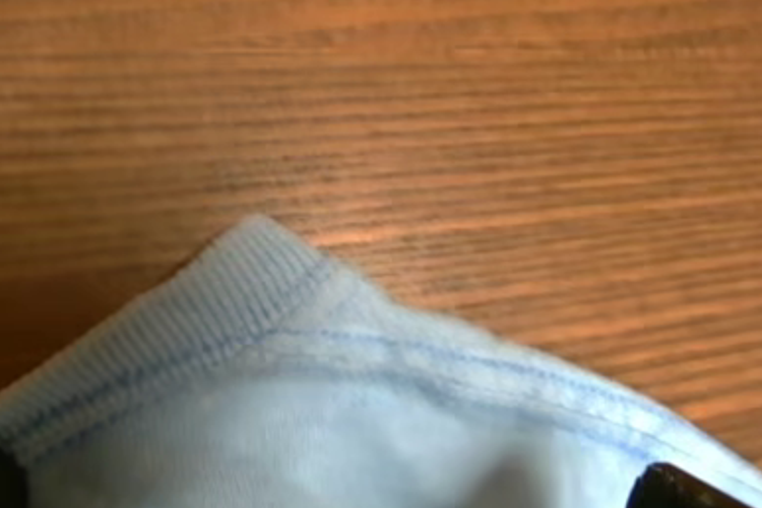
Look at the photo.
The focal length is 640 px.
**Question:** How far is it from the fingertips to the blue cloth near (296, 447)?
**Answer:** 1.4 cm

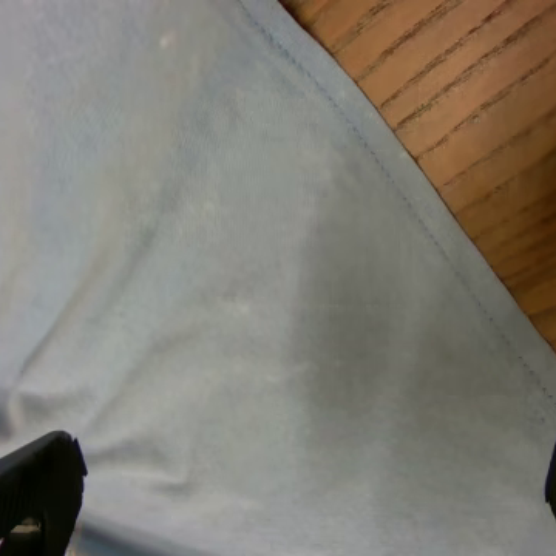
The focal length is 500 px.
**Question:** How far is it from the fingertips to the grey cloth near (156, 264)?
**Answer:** 12.6 cm

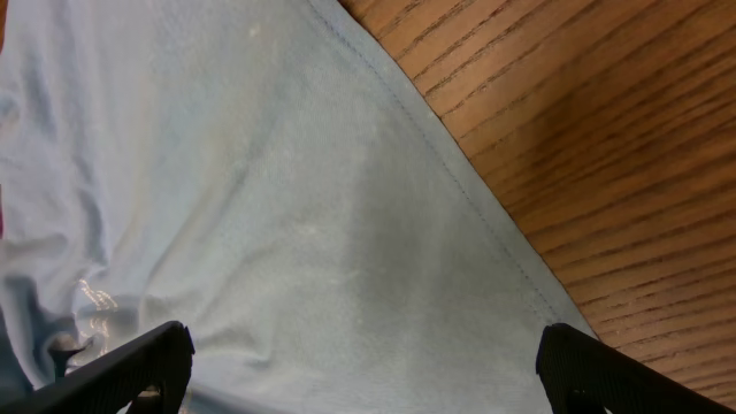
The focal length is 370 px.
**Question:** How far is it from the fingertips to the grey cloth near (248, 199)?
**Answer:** 12.5 cm

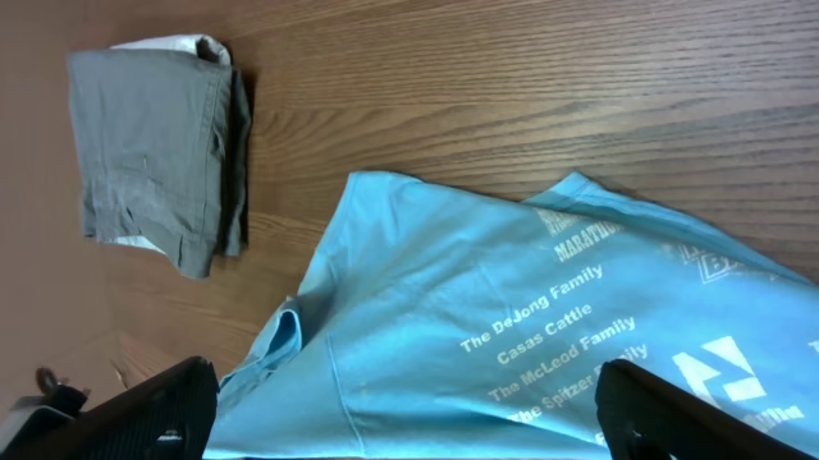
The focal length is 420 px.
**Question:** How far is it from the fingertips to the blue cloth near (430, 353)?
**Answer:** 27.5 cm

